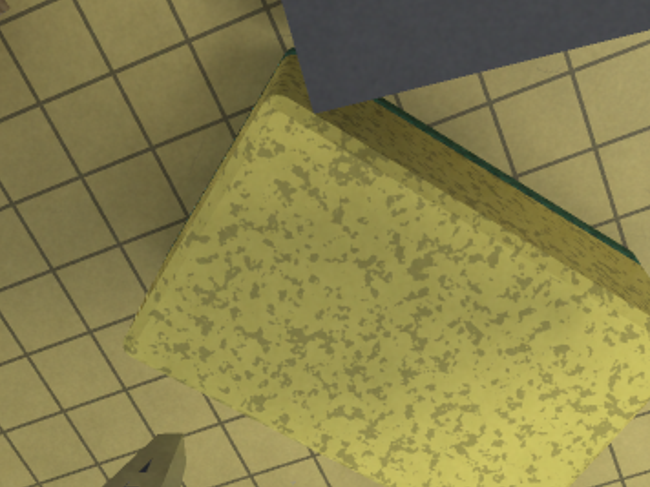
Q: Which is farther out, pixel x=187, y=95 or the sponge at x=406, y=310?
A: Pixel x=187, y=95.
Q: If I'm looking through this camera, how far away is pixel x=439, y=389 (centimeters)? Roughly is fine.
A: 16 cm.
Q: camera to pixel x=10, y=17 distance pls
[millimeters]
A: 172 mm.
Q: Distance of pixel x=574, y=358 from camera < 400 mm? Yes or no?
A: Yes.
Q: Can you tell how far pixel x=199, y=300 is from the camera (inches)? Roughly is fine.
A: 6 in.
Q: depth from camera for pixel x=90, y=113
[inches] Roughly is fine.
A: 7 in.
